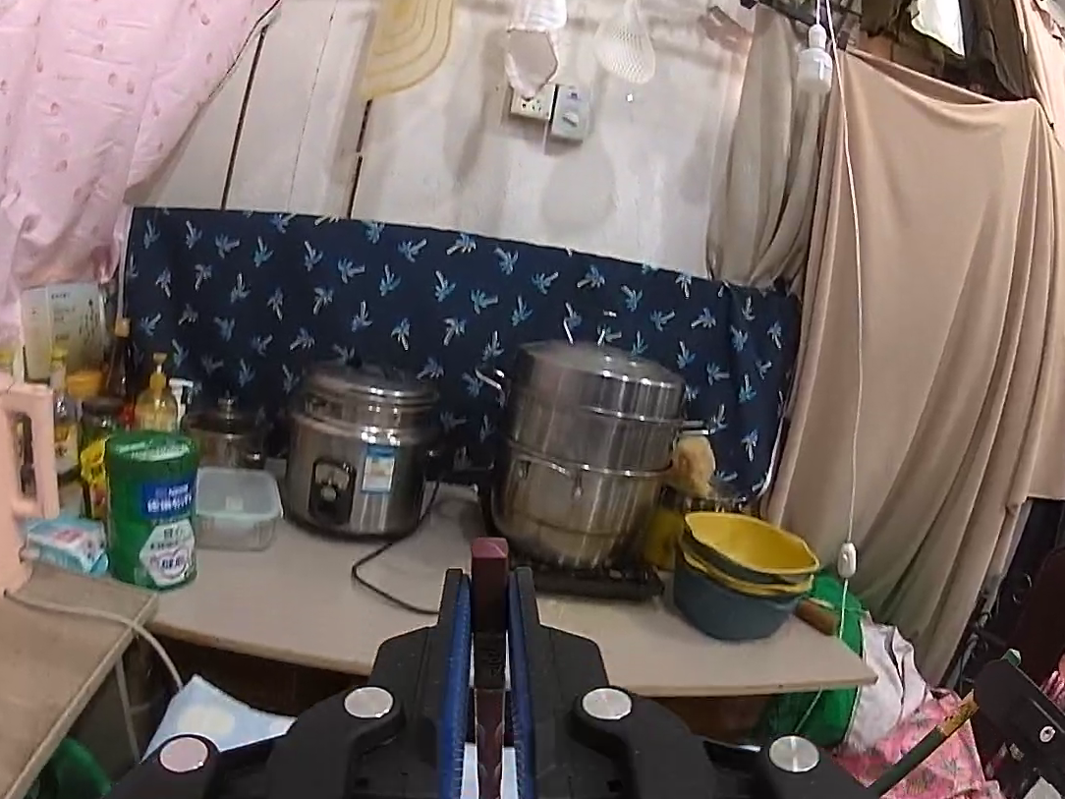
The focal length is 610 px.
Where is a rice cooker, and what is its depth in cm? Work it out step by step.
Pixel: (359, 467)
Opposite edges: (290, 437), (425, 468)
Size in the image = √((425 − 290)² + (468 − 437)²) = 139 px
True size ≈ 22.5 cm
Depth = focal length × true size ÷ size in the image = 610 × 22.5 ÷ 139 = 98.7 cm
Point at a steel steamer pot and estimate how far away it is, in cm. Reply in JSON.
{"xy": [585, 456], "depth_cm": 86.1}
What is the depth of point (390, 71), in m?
0.946
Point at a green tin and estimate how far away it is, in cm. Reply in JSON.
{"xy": [150, 506], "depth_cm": 64.6}
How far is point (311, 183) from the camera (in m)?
1.178
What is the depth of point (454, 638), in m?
0.100
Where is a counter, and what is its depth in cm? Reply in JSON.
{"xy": [684, 655], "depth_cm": 79.4}
